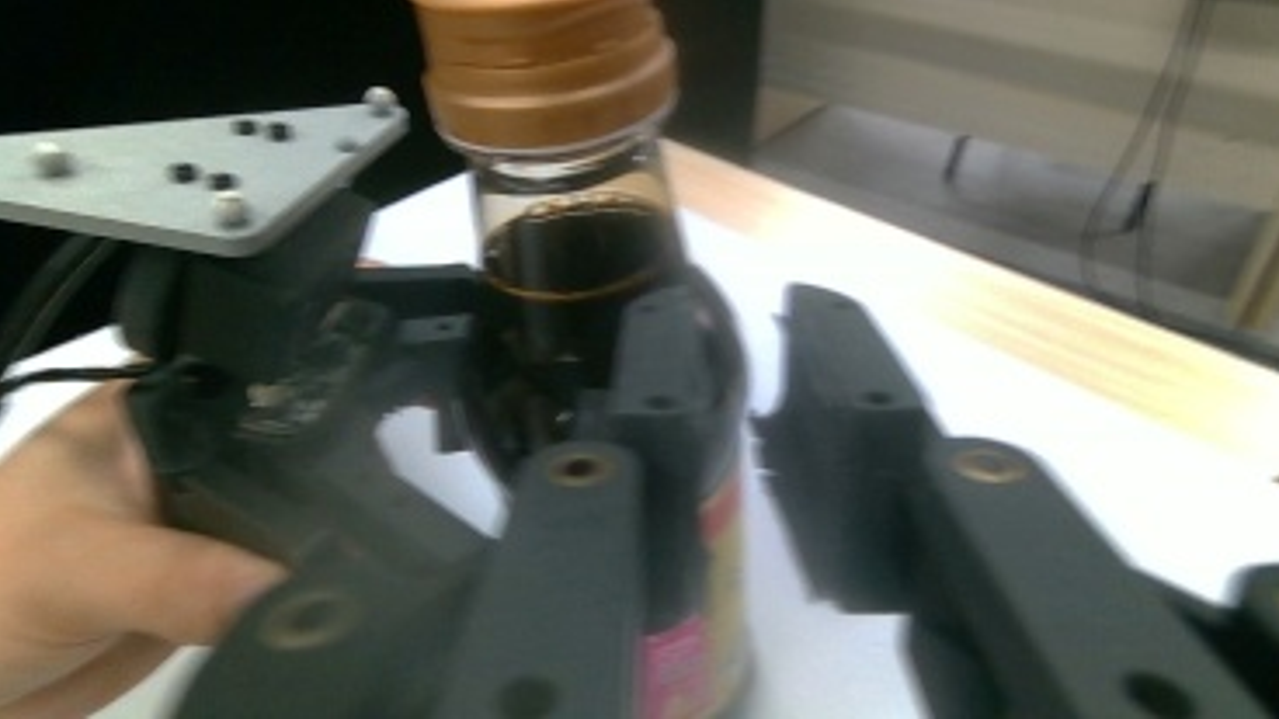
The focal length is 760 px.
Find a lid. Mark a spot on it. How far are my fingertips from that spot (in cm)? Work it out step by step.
Where the fingertips would meet: at (732, 345), depth ≈ 11.2 cm
Lid: at (547, 50), depth ≈ 10.9 cm
Ahead = object depth − fingertip depth = 10.9 − 11.2 = -0.3 cm
Right of the fingertips ≈ -2.7 cm
Down from the fingertips ≈ -4.3 cm
Distance = √(ahead² + right² + down²) = √((-0.3)² + (-2.7)² + (-4.3)²) = 5.1 cm
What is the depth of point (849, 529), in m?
0.079
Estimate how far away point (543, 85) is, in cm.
11.1
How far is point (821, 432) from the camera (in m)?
0.080
